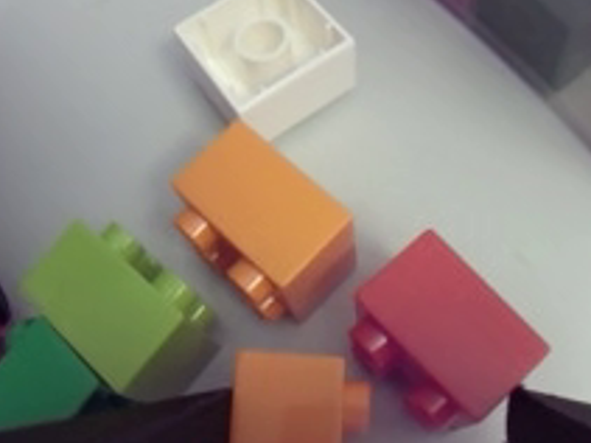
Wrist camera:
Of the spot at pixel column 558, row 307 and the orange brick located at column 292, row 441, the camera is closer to the orange brick located at column 292, row 441.
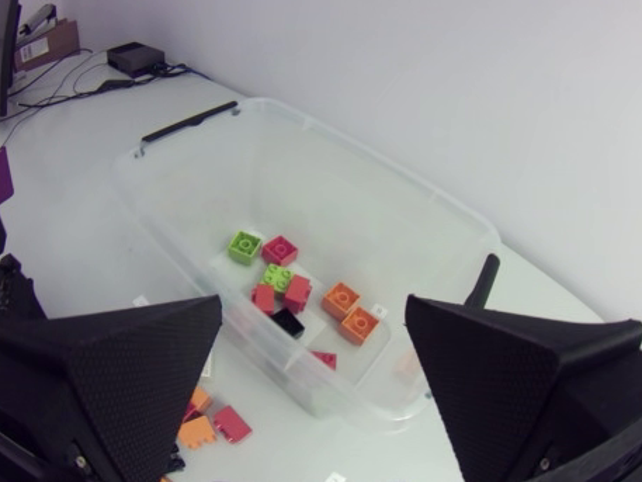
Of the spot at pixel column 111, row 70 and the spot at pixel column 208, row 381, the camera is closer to the spot at pixel column 208, row 381.
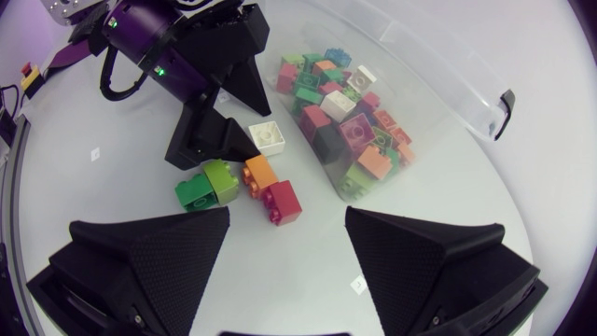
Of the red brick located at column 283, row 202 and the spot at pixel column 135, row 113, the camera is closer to the red brick located at column 283, row 202.
